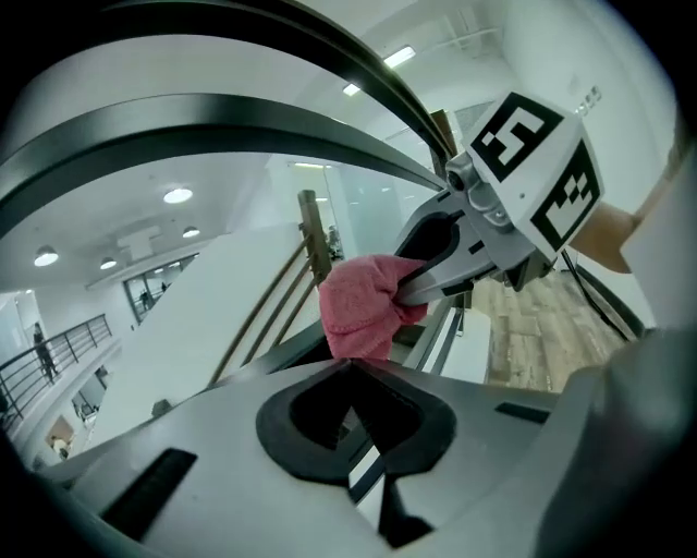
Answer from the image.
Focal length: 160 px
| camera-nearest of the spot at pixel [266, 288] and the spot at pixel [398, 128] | spot at pixel [266, 288] |
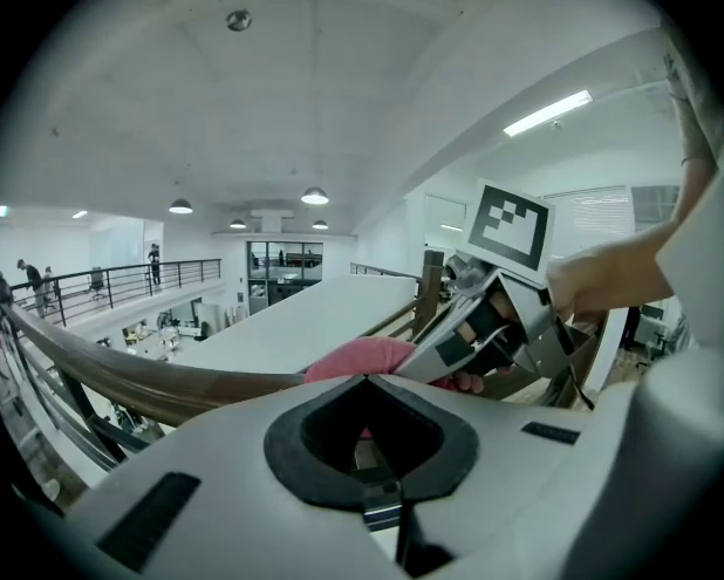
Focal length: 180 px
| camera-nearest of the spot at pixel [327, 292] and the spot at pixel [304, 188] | spot at pixel [327, 292] |
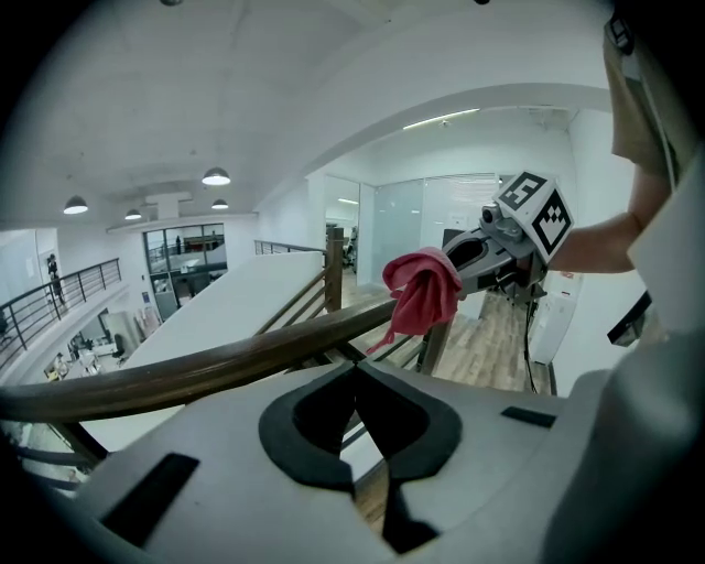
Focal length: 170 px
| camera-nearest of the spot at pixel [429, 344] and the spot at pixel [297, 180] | spot at pixel [429, 344] |
